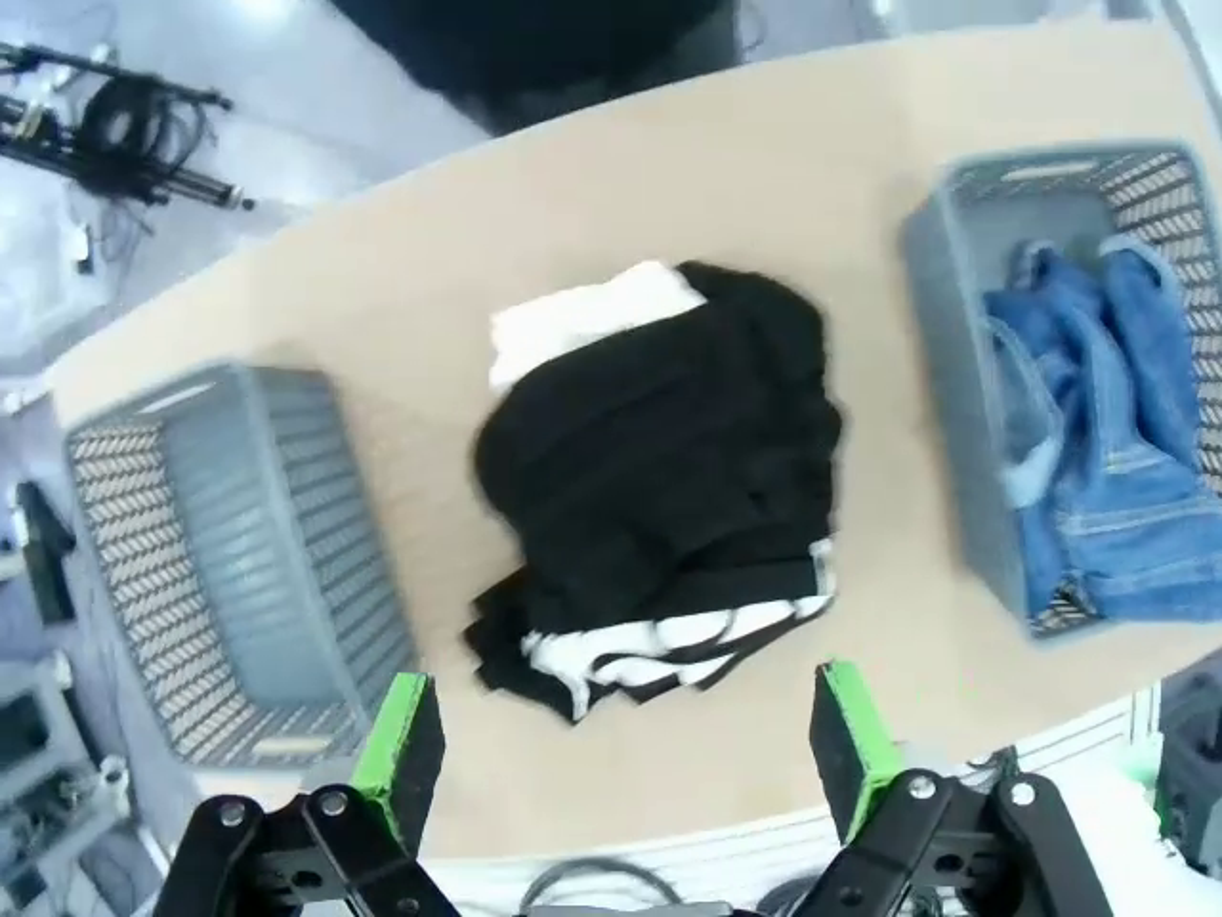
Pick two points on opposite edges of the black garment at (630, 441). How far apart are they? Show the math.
Physical span ≈ 18.5 cm
Opposite edges: (597, 342), (690, 613)
Span in the image = √((690 − 597)² + (613 − 342)²) = 287 px
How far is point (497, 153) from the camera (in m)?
0.481
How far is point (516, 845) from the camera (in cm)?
57.3
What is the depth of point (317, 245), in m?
0.508
